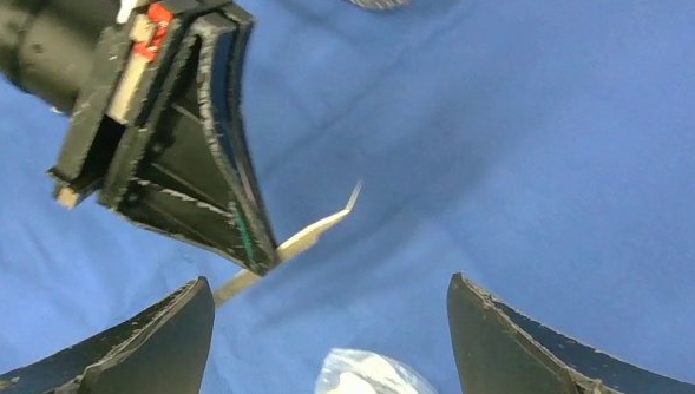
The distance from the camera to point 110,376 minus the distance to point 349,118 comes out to -26.8 cm.
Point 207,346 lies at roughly 13.7 cm from the camera.
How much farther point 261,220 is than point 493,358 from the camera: 13.7 cm.
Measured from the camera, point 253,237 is 24.4 cm away.
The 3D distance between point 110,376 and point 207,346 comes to 6.1 cm.
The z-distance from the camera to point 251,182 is 24.1 cm.
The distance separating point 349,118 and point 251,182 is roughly 12.4 cm.
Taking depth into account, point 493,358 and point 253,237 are 15.8 cm apart.
